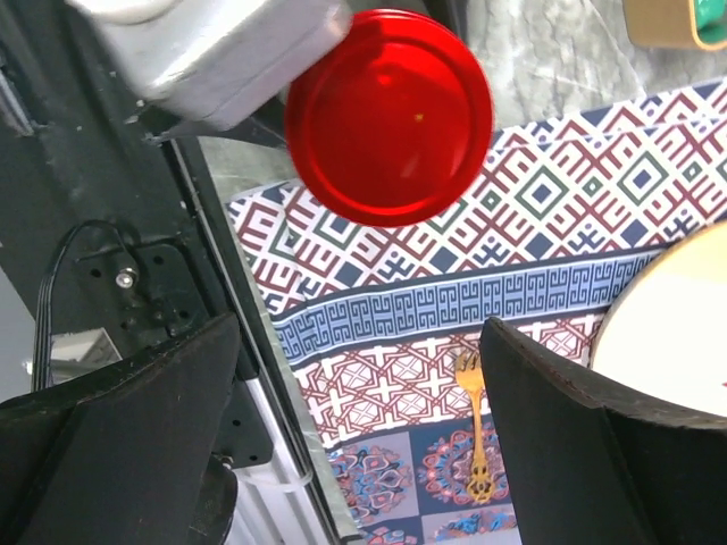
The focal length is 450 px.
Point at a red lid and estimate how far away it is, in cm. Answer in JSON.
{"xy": [390, 116], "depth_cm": 13.5}
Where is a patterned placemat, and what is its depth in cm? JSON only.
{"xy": [579, 198], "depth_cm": 27.3}
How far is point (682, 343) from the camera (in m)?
0.323
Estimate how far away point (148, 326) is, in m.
0.294
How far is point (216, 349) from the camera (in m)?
0.131
